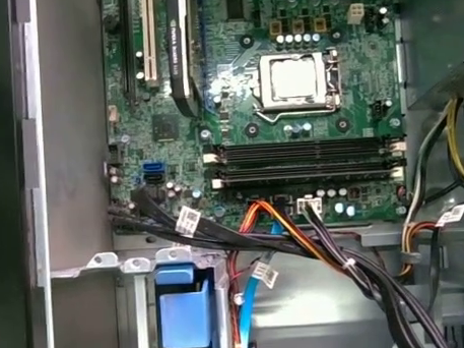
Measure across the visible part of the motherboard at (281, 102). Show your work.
Real span ≈ 24.2 cm
Edge pixels: (107, 105), (400, 100)
Span in the image = sqrt((400 - 107)^2 + (105 - 100)^2) = 293 px
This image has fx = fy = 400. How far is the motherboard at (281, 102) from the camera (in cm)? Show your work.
Depth = focal length * real span / span in the image = 400 * 24.2 / 293 = 33.0 cm
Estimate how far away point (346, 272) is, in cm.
27.5
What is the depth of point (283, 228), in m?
0.291
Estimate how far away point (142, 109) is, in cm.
33.1
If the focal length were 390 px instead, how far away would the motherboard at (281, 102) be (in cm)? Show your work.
Depth = focal length * real span / span in the image = 390 * 24.2 / 293 = 32.2 cm
